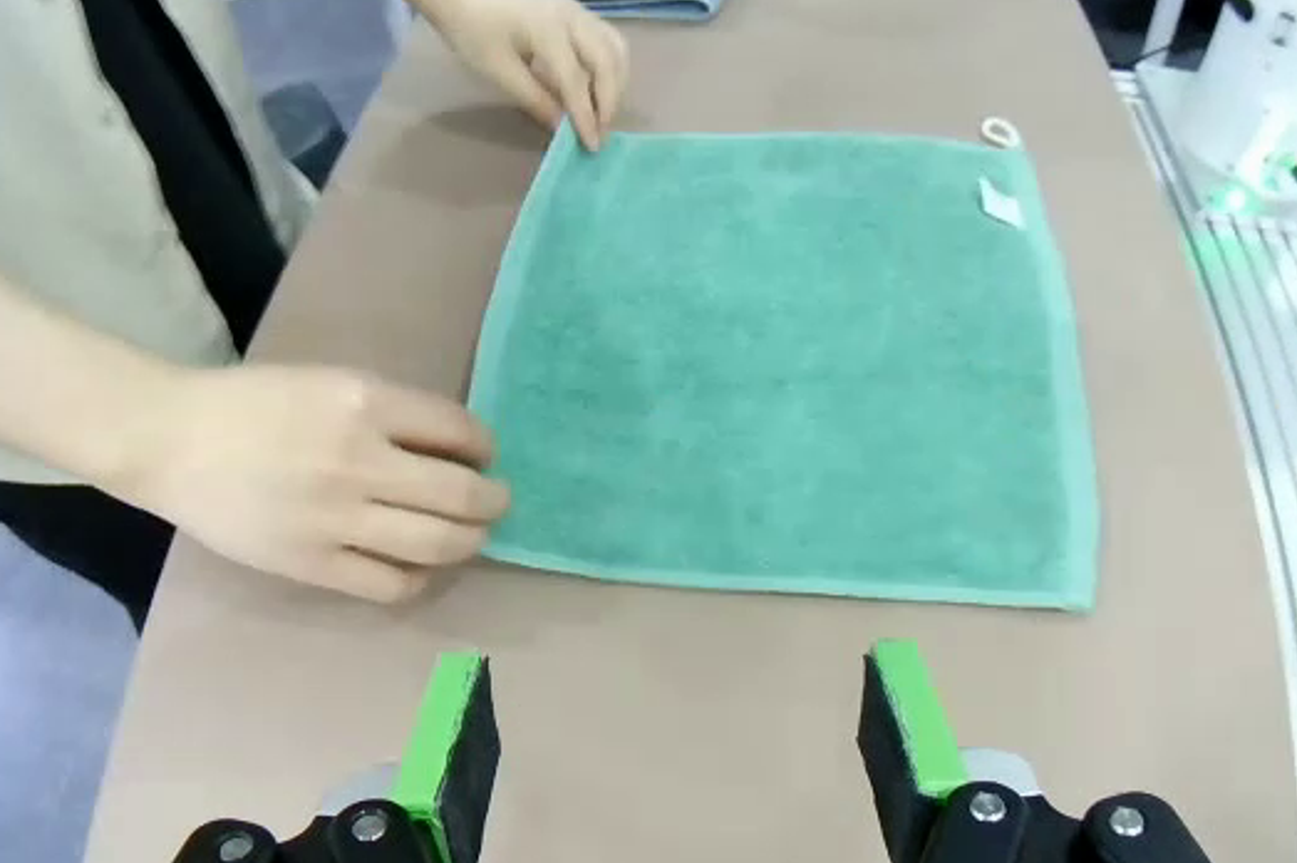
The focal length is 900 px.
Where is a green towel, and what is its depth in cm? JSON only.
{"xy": [774, 365], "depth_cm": 48.8}
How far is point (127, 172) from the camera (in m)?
0.440
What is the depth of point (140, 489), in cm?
33.0
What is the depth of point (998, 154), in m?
0.576
